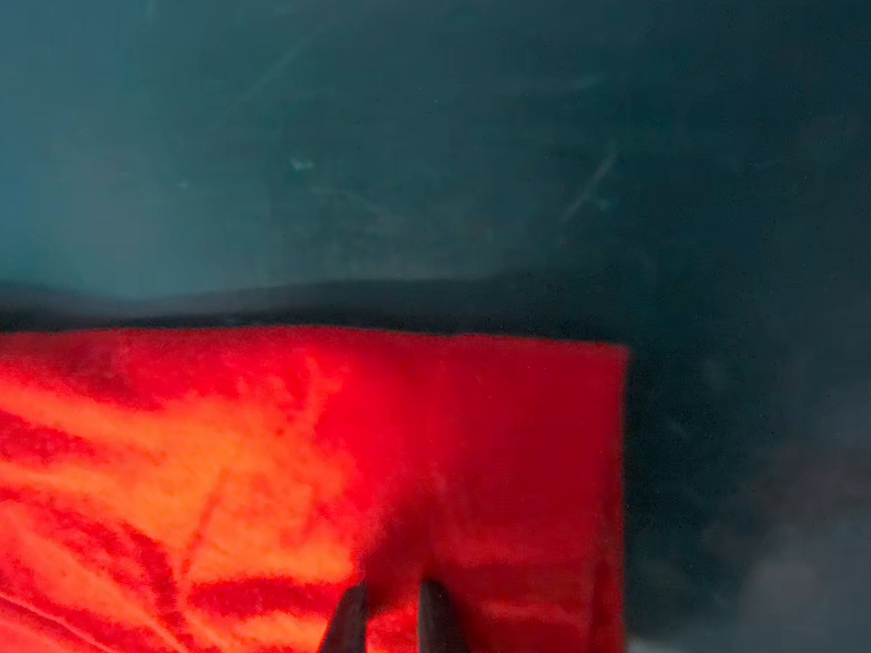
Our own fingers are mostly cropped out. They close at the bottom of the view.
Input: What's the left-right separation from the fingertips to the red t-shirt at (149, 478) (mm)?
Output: 53 to the left
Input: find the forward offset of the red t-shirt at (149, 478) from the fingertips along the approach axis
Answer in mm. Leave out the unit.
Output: 23
